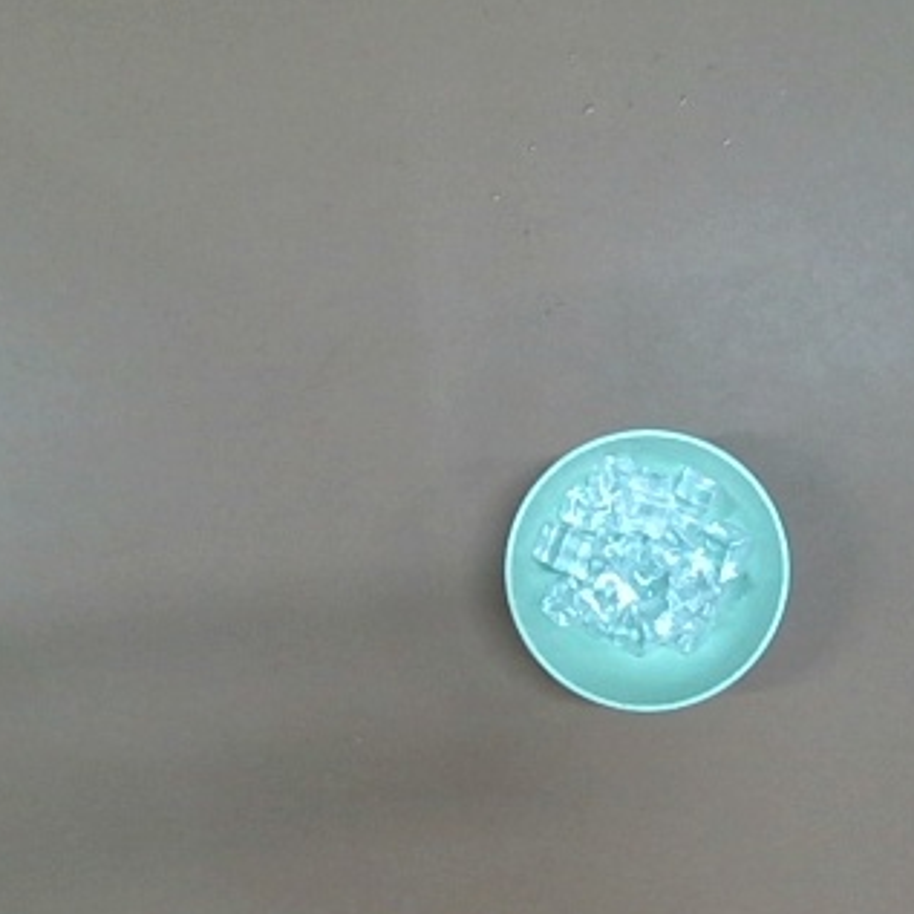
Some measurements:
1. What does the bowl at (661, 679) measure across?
My estimate is 13.7 centimeters.
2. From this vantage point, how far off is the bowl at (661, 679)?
56.2 centimeters or so.
